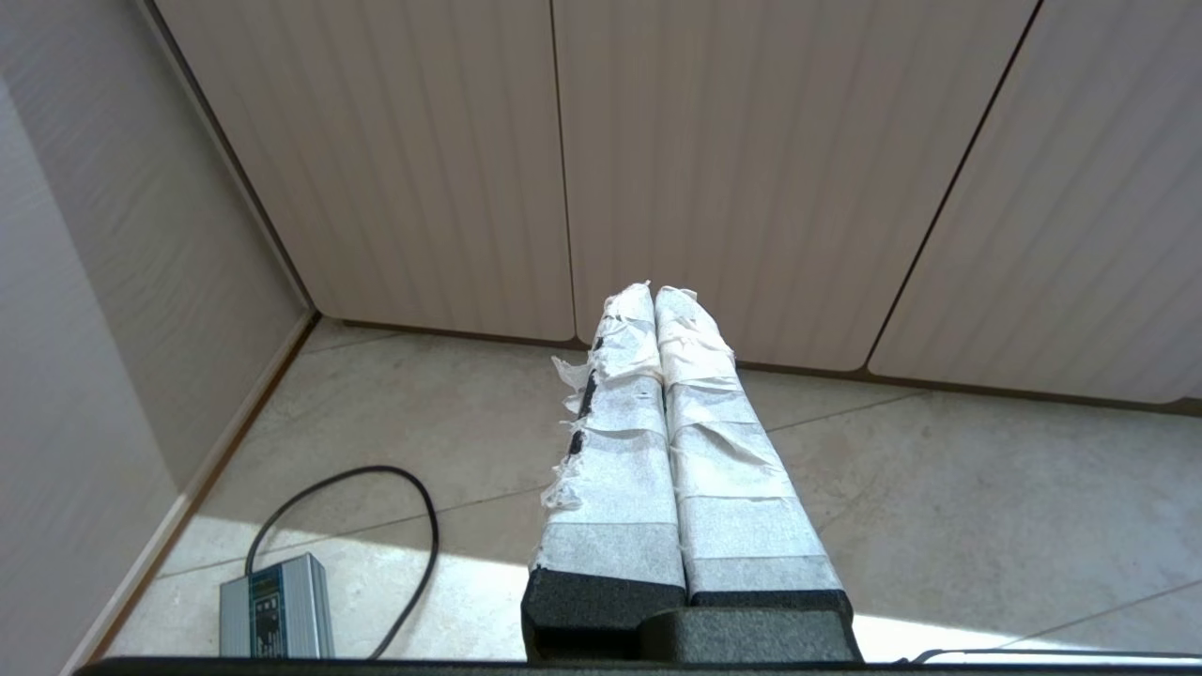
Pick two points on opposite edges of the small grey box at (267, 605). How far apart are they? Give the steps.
True size ≈ 12.2 cm
Endpoints: (220, 605), (328, 605)
Size in pixels = 328 - 220 = 108 px
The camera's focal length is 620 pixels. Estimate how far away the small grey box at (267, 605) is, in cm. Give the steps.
Depth = focal length * true size / size in pixels = 620 * 12.2 / 108 = 70.0 cm
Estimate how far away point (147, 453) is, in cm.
77.0
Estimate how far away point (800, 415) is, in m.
0.93
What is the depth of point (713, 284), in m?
0.82
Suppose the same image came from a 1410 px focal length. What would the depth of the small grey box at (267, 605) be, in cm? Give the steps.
Depth = focal length * true size / size in pixels = 1410 * 12.2 / 108 = 159.3 cm
